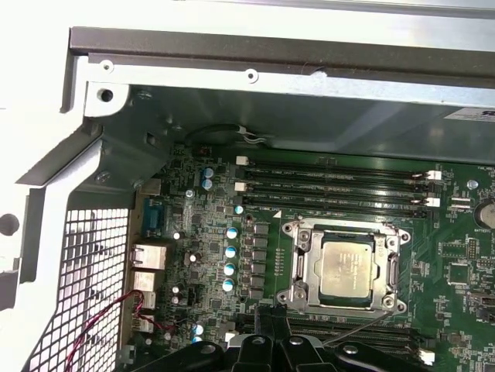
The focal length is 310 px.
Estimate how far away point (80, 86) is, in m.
0.106
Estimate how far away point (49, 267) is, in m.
0.117
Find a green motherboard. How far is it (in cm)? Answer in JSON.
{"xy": [226, 199], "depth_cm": 25.1}
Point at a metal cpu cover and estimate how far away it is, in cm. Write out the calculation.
Location: (346, 260)
Edges: (292, 264), (398, 271)
Size in the image = sqrt((398 - 292)**2 + (271 - 264)**2) = 106 px
Real size ~ 8.3 cm
Depth = focal length * real size / size in the image = 310 * 8.3 / 106 = 24.3 cm
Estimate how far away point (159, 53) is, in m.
0.104
